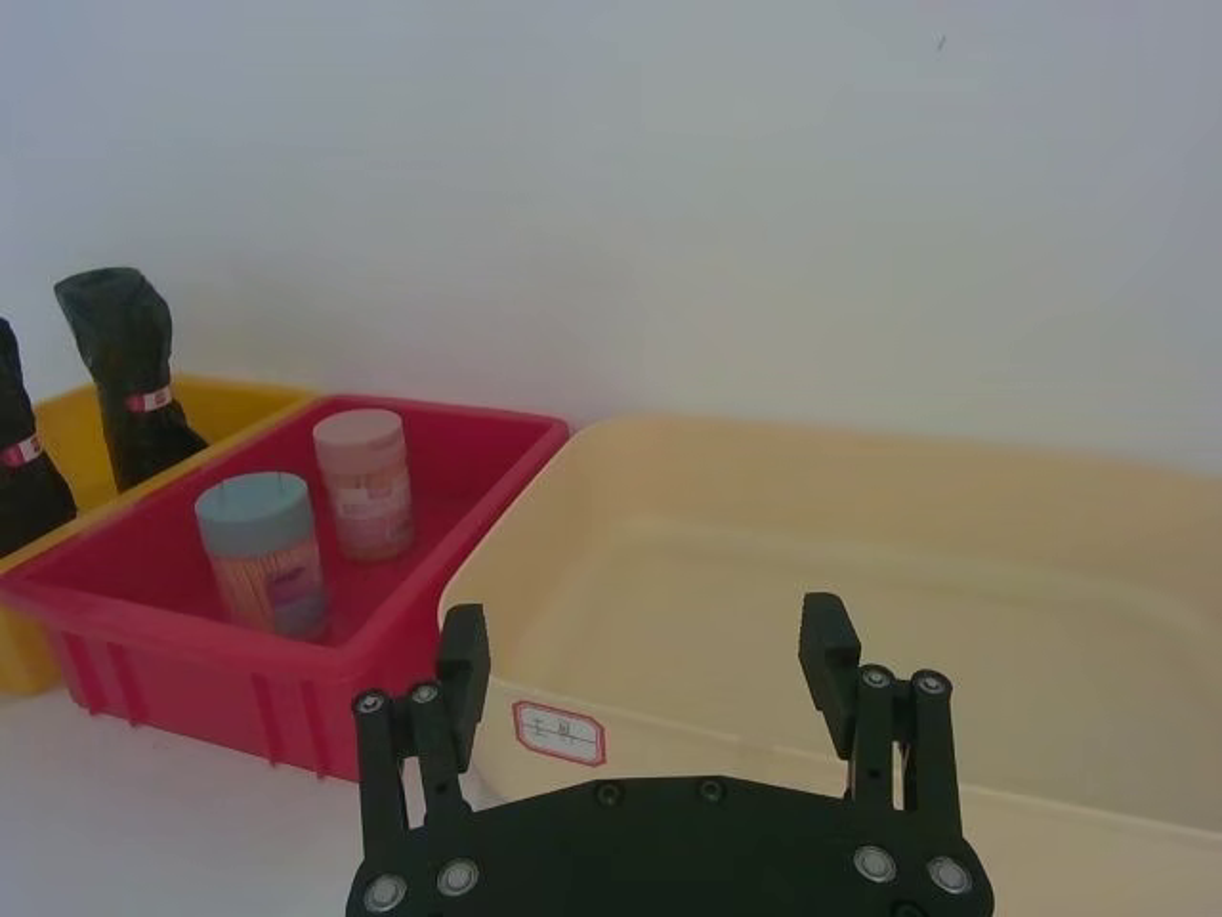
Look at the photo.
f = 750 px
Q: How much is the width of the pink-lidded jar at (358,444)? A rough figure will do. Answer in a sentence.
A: My estimate is 0.04 m.
